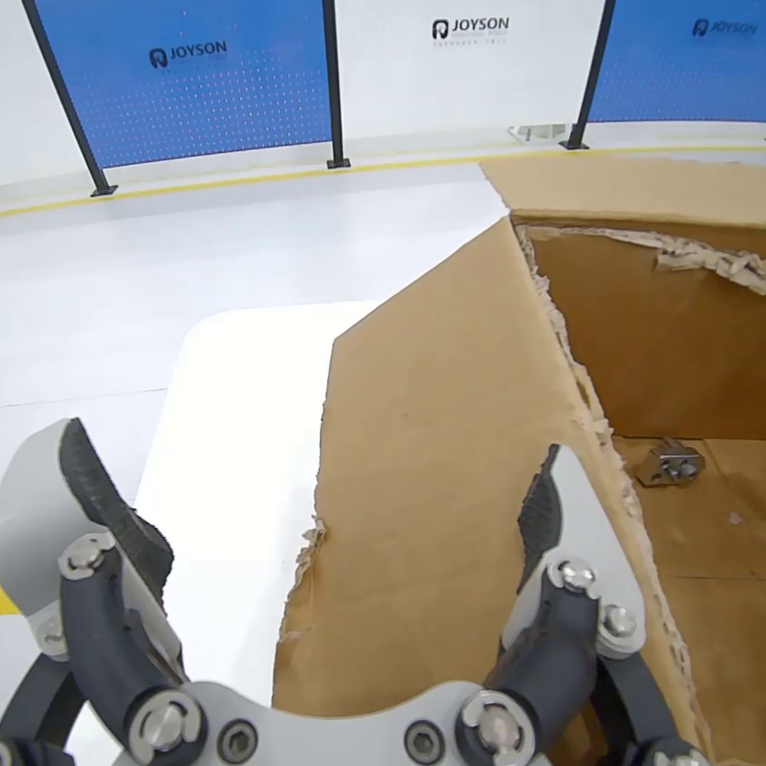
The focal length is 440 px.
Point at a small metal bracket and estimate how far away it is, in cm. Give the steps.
Location: (672, 462)
Opposite edges: (651, 449), (686, 484)
Apparent size = √((686 - 651)² + (484 - 449)²) = 49 px
Actual size ≈ 3.3 cm
Distance from the camera = focal length × actual size / apparent size = 440 × 3.3 / 49 = 29.6 cm
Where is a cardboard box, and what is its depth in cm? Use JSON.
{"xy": [647, 300], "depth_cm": 23.9}
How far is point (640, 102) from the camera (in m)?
2.49
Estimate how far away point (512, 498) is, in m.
0.12
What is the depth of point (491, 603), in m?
0.11
